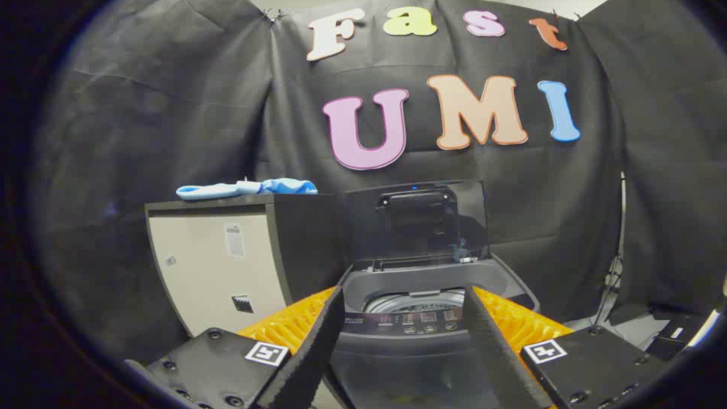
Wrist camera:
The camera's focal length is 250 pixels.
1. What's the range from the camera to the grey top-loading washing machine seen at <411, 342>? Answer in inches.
10.3 in
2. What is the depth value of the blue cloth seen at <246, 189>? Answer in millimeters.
329 mm
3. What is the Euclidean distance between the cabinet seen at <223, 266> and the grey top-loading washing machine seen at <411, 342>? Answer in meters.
0.295 m
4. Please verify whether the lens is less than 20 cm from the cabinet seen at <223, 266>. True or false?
false
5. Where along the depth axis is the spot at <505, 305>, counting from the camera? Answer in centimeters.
10.5 cm
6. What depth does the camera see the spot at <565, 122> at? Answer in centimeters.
62.8 cm
